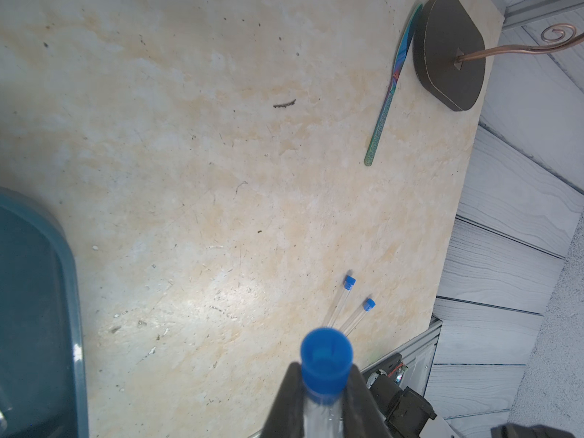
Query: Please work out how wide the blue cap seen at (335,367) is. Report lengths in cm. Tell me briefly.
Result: The estimated width of the blue cap seen at (335,367) is 1.5 cm.
